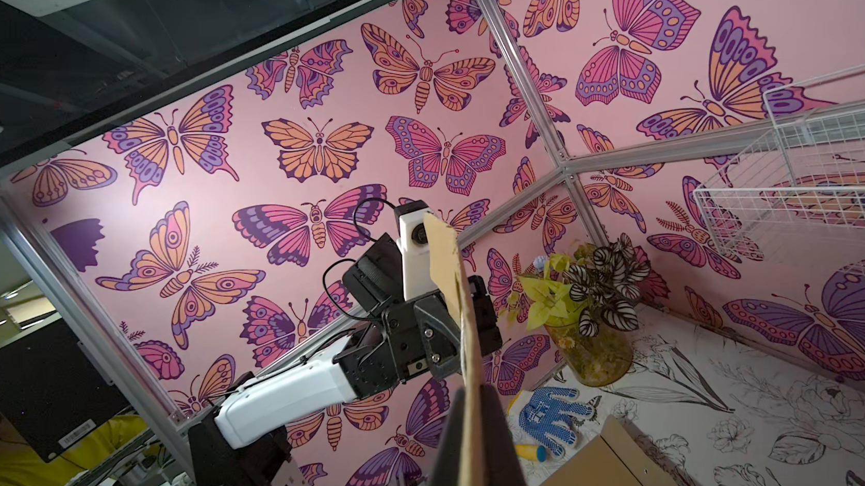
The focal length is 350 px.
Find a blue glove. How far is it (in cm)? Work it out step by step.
Location: (550, 407)
Edges: (532, 437), (573, 388)
Apparent span = √((573 - 532)² + (437 - 388)²) = 64 px
Real span ≈ 13.2 cm
Depth = focal length × real span / apparent span = 350 × 13.2 / 64 = 72.2 cm
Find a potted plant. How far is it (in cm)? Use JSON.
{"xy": [584, 294], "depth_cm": 65.7}
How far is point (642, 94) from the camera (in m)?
0.620
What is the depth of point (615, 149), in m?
0.729
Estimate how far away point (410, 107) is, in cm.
83.2
